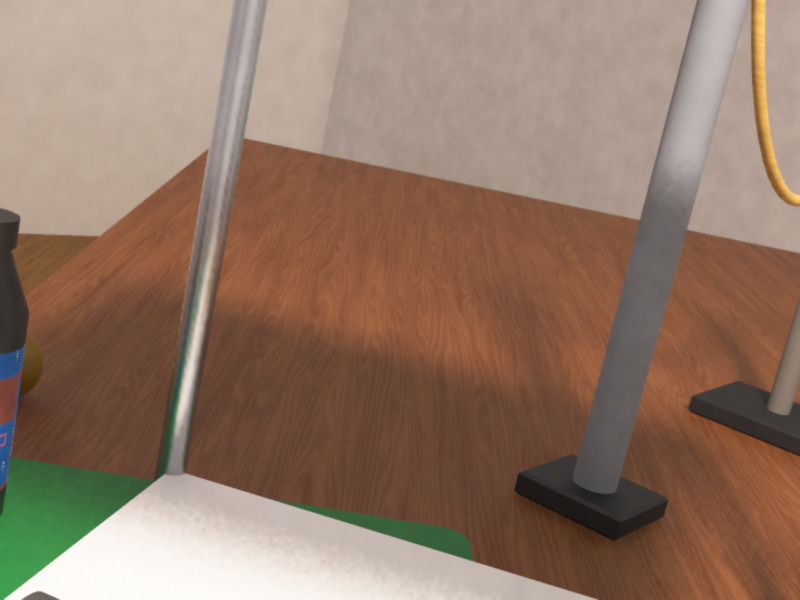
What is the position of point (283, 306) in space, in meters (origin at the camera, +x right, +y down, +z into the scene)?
(-0.096, 0.005, 1.013)

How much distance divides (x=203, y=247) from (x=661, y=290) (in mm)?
258

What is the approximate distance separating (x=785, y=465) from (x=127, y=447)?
476mm

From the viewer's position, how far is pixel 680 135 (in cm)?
66.6

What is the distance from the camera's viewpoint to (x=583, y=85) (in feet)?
11.207

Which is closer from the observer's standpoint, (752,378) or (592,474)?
(592,474)

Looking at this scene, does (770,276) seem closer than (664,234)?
No

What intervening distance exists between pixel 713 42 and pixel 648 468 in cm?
30.0

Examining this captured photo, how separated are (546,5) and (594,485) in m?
2.987

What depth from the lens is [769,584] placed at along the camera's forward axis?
0.680 metres

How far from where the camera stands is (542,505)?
0.720 metres

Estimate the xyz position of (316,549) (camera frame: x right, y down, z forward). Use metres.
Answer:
(-0.040, 0.120, 0.592)

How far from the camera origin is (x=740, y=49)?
3008 mm

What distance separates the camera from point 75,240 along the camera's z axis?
3893mm

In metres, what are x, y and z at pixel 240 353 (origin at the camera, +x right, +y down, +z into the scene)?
(-0.114, 0.038, 0.875)

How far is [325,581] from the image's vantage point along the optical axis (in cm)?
56.3

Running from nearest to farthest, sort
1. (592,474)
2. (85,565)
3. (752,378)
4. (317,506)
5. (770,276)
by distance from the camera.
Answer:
(85,565)
(317,506)
(592,474)
(752,378)
(770,276)

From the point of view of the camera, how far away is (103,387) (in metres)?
0.758

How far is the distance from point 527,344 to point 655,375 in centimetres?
11.1

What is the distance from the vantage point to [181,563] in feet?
1.811

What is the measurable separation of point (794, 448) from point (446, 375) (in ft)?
0.865

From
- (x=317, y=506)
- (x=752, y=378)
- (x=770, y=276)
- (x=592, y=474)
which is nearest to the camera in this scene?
(x=317, y=506)
